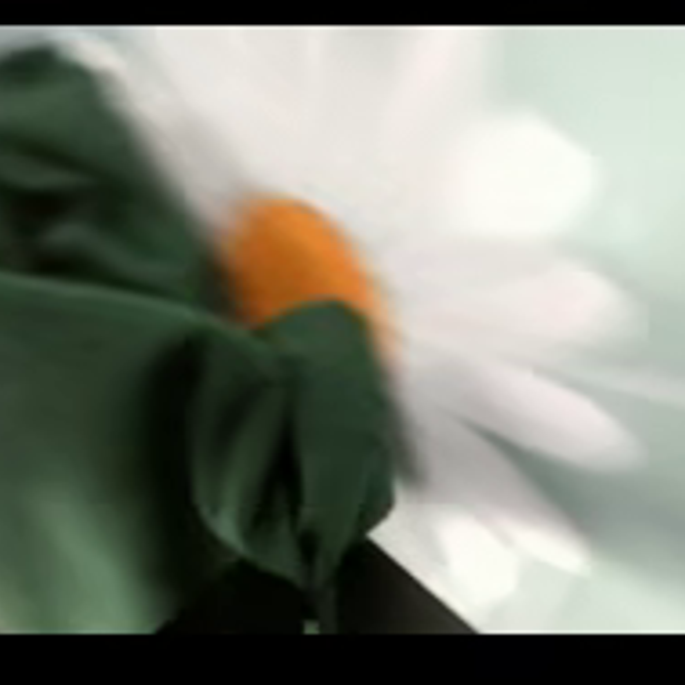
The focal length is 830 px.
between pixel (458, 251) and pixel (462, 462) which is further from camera Pixel (462, 462) is more distant.
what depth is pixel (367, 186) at I'd estimate 14.5 centimeters.
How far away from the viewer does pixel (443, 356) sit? Estimated at 15.1 centimeters.
